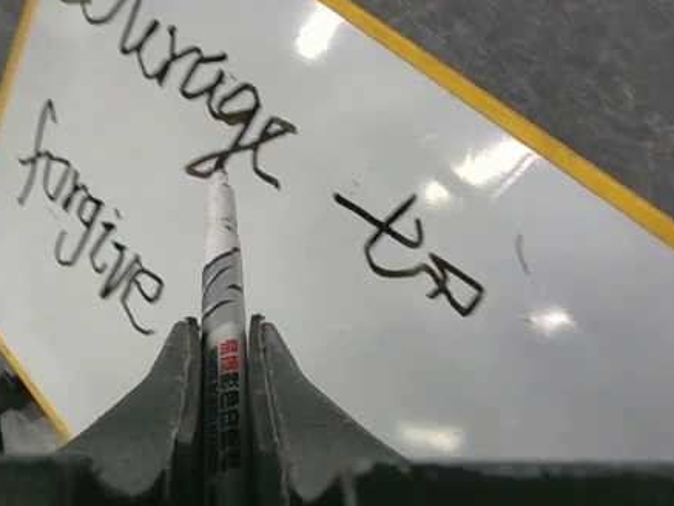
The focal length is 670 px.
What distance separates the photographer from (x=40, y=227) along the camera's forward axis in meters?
0.35

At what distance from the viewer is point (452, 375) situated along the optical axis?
0.774 ft

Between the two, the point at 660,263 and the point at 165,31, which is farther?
the point at 165,31

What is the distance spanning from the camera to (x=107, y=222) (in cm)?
31.8

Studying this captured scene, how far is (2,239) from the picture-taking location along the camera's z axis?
0.37 meters

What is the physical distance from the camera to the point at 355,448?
0.08m

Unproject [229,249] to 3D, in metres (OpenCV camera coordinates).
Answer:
(-0.026, -0.001, 0.160)

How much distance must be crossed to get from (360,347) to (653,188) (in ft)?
0.85

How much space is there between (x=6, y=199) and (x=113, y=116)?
0.10 m

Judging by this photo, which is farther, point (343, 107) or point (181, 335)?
point (343, 107)

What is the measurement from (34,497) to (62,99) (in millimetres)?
331

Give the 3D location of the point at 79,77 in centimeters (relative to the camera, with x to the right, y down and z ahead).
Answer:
(-12.6, -8.6, 31.3)

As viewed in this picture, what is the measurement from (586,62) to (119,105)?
31.6 centimetres

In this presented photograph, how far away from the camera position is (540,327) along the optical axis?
0.22 m

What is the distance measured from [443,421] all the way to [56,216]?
0.736ft

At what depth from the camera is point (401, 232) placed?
0.784 ft

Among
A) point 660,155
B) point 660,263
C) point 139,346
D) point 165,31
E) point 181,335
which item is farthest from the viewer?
point 660,155

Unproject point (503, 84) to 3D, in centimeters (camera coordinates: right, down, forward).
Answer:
(10.9, -11.3, 46.7)

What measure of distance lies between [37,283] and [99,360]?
0.201 ft

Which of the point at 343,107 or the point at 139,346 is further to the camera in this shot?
the point at 139,346

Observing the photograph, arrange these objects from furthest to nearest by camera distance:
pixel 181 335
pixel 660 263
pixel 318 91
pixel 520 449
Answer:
1. pixel 318 91
2. pixel 520 449
3. pixel 660 263
4. pixel 181 335

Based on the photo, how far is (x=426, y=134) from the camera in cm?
23.0

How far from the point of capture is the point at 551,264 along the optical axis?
21.6 centimetres
